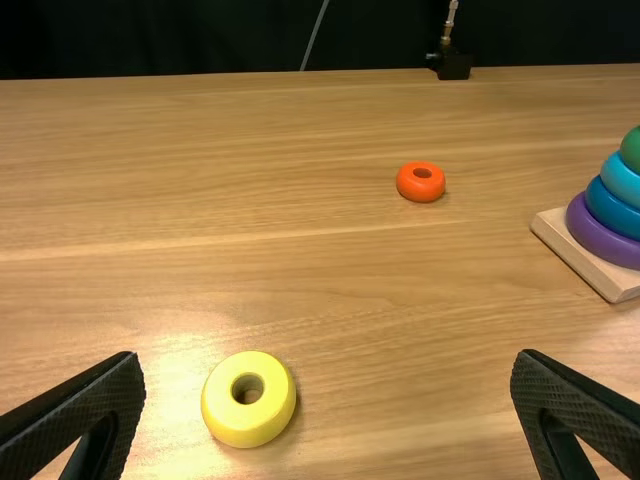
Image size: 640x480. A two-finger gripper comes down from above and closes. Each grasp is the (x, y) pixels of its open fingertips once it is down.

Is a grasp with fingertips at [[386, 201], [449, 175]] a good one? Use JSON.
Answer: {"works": true}

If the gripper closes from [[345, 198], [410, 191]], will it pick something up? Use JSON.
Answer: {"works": false, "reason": "finger_hits_object"}

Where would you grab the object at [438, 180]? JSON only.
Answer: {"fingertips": [[383, 180], [456, 195]]}

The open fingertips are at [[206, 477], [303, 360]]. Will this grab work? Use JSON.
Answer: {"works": true}

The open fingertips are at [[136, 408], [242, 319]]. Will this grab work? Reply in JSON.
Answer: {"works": false, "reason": "misses"}

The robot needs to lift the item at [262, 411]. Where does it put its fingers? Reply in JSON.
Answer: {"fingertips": [[183, 428], [313, 385]]}

